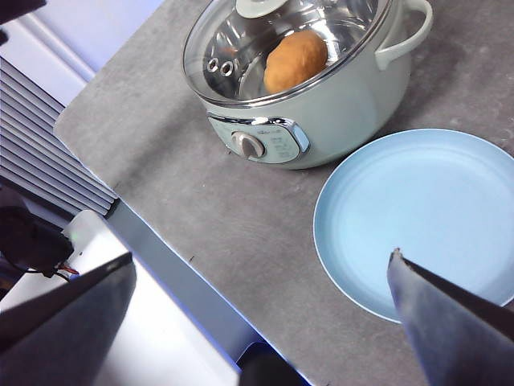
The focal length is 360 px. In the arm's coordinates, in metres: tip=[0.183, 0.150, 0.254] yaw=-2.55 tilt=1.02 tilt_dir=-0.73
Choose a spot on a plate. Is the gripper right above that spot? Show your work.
Plate: pixel (418, 218)
Spot straight below the gripper: (362, 368)
Error right in the picture ~ 0.076 m
Error up in the picture ~ 0.130 m
Picture right, in the arm's axes = (cos(yaw), sin(yaw)) = (cos(-2.55), sin(-2.55)) = (-0.830, -0.558)
Picture up, in the arm's axes = (-sin(yaw), cos(yaw)) = (0.558, -0.830)
Move = error right * picture right + error up * picture up = 0.076 * (-0.830, -0.558) + 0.130 * (0.558, -0.830) = (0.009, -0.150) m
Target = tip + move = (0.183, 0.150) + (0.009, -0.150) = (0.192, 0.000) m
Length of the move = sqrt(0.009**2 + (-0.150)**2) = 0.150 m
Lined up (within 0.02 m)? 0.150 >= 0.02, so no
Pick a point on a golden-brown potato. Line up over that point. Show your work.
Golden-brown potato: pixel (295, 60)
Spot straight below the gripper: (362, 368)
Error right in the picture ~ -0.013 m
Error up in the picture ~ 0.292 m
Picture right, in the arm's axes = (cos(yaw), sin(yaw)) = (cos(-2.55), sin(-2.55)) = (-0.830, -0.558)
Picture up, in the arm's axes = (-sin(yaw), cos(yaw)) = (0.558, -0.830)
Move = error right * picture right + error up * picture up = -0.013 * (-0.830, -0.558) + 0.292 * (0.558, -0.830) = (0.174, -0.235) m
Target = tip + move = (0.183, 0.150) + (0.174, -0.235) = (0.357, -0.085) m
Length of the move = sqrt(0.174**2 + (-0.235)**2) = 0.292 m
Lined up before the move (within 0.02 m)? 0.292 >= 0.02, so no
